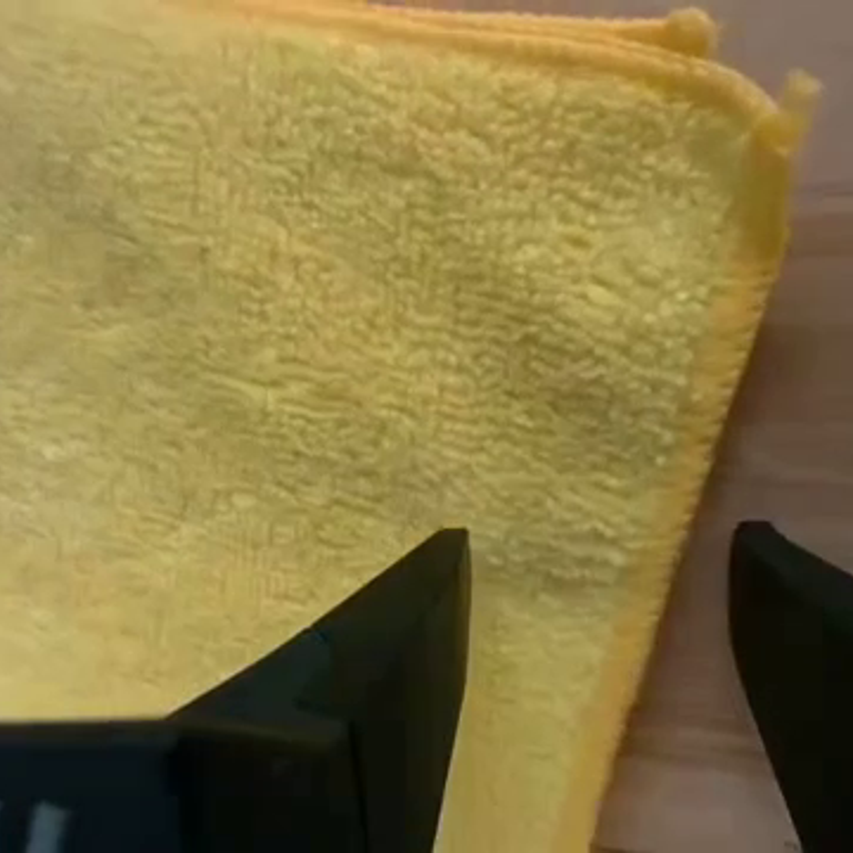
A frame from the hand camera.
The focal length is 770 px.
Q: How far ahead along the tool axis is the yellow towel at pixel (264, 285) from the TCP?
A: 0.019 meters
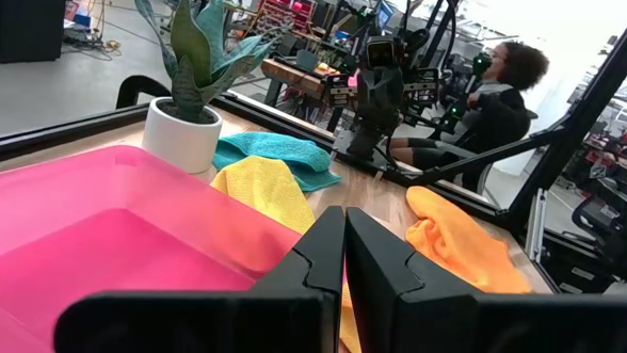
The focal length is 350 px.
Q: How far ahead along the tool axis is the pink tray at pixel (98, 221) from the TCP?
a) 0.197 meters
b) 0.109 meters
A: a)
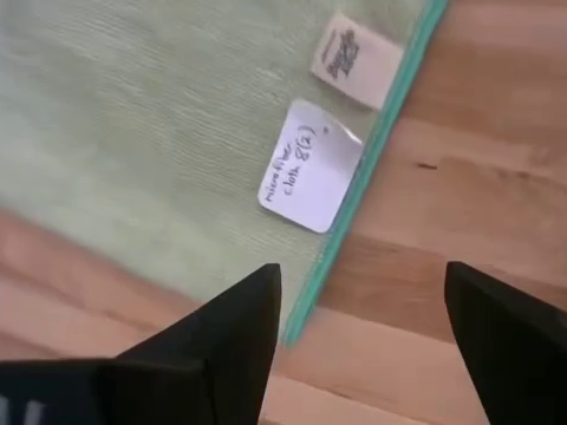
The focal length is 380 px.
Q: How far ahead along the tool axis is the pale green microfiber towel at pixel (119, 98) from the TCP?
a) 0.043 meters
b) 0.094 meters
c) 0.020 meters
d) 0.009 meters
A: b)
